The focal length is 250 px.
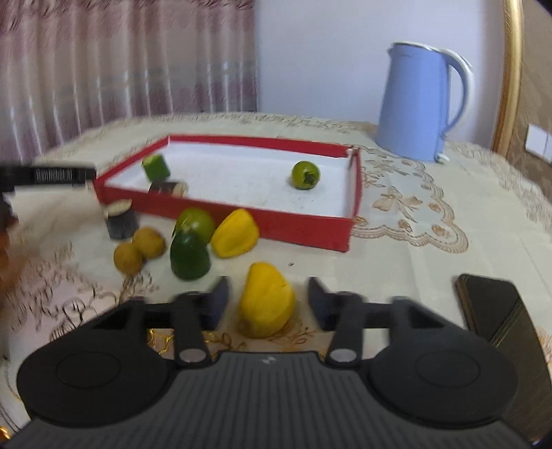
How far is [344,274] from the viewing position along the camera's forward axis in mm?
196

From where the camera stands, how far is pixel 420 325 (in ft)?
0.225

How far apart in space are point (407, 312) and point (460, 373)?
3.4 centimetres

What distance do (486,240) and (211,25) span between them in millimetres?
1392

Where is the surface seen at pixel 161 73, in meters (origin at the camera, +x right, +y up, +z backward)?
(-0.469, 0.641, -0.937)

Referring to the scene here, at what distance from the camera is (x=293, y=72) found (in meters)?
1.172

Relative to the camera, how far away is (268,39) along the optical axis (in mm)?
1142

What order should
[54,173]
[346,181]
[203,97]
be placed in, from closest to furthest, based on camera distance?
[54,173] → [346,181] → [203,97]

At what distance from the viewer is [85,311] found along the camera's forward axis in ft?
0.473

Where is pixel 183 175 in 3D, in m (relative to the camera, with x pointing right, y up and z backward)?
(-0.118, 0.059, -0.340)

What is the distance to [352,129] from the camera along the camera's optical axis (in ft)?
1.860

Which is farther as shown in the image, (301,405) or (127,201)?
(127,201)

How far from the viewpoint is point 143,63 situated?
88.2 cm

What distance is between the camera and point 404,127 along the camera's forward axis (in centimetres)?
41.6

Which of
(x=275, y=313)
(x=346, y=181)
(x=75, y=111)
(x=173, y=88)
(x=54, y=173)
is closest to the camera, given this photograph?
(x=275, y=313)

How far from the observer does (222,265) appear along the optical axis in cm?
20.5

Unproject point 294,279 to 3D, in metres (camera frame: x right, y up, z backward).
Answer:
(0.020, -0.047, -0.193)

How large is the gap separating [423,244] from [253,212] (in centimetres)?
17.2

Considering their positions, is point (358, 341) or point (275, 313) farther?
point (275, 313)

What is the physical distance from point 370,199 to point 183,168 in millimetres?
263

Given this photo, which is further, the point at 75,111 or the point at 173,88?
the point at 173,88

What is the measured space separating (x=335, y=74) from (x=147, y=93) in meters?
0.883

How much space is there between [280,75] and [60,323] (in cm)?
139.9
